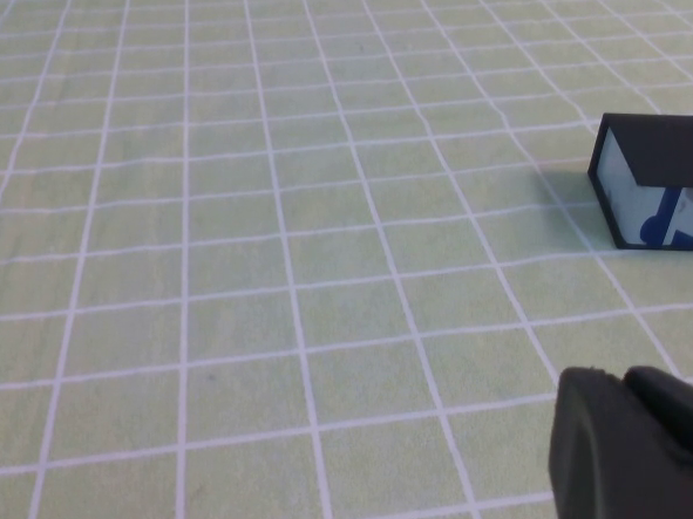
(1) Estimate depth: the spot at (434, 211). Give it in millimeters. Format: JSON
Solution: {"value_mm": 370}
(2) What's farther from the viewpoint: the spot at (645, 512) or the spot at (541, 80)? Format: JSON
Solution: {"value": "spot at (541, 80)"}
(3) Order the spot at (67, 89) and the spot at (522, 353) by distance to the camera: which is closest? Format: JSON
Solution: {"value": "spot at (522, 353)"}
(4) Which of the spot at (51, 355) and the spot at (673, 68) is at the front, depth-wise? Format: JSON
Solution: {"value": "spot at (51, 355)"}
